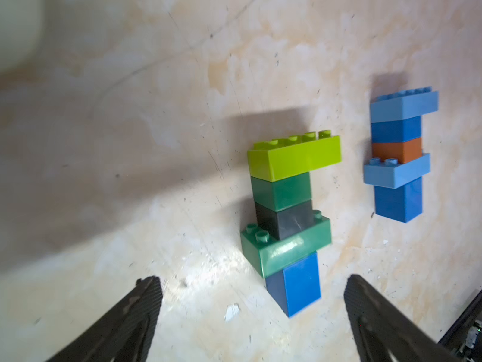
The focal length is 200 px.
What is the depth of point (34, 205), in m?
0.100
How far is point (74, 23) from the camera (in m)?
0.100
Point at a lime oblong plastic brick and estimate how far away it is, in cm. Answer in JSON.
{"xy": [281, 159], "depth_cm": 12.9}
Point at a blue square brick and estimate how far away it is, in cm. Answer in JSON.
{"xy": [395, 131], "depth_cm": 19.0}
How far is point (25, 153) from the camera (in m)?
0.097
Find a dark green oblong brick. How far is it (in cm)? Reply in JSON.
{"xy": [281, 194], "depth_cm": 13.3}
